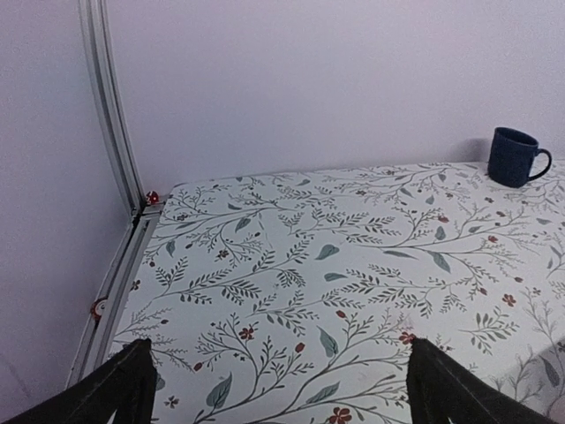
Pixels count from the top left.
how far away is the spot at pixel (123, 97) from the camera in this shot
In centimetres, please. Format: JSON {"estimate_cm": 40.6}
How far is the spot at pixel (134, 317) from where the picture was taken? In centimetres, please. Format: JSON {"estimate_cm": 25.9}
How much more remote from the camera is the spot at pixel (516, 206) than the spot at pixel (496, 377)? In centimetres, please. Format: JSON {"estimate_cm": 20.1}
how far apart the spot at pixel (134, 317) and the spot at pixel (516, 206)
In centimetres, please. Format: JSON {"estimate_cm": 54.0}
